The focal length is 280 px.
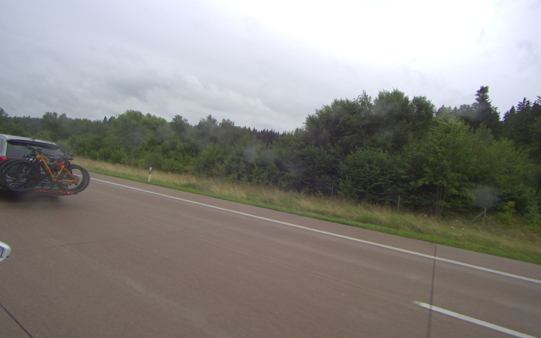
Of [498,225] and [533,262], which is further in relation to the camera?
[498,225]

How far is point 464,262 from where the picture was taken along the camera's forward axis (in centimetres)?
711

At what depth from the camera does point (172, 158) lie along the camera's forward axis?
41.0 meters

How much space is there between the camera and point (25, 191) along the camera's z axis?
546cm

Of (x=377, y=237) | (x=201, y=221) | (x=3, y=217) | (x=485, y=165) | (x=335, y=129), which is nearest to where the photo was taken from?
(x=3, y=217)

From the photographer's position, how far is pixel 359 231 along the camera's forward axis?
975cm

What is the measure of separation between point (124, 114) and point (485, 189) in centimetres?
5393

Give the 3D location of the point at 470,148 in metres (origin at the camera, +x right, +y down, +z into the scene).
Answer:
(14.27, -1.94, 19.94)

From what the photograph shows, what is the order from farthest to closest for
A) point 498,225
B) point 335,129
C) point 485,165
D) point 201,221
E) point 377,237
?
1. point 335,129
2. point 485,165
3. point 498,225
4. point 377,237
5. point 201,221

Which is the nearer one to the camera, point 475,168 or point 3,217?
point 3,217

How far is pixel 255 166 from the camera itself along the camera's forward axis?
105ft

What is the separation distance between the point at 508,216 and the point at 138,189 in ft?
78.3

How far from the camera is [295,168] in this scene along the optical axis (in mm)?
30087

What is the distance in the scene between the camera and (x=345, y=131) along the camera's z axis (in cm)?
3042

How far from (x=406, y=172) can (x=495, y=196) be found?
6.59 meters

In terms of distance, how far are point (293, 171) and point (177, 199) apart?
1712 cm

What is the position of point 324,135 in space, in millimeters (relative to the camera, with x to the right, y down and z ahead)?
(5512, -4113, 29206)

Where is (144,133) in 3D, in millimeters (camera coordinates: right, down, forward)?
(-24331, -7870, 53065)

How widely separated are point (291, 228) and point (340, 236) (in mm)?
1512

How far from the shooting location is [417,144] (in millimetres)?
23829

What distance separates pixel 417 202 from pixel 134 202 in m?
20.0

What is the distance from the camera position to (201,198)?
13769 mm

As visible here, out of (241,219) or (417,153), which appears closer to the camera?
(241,219)
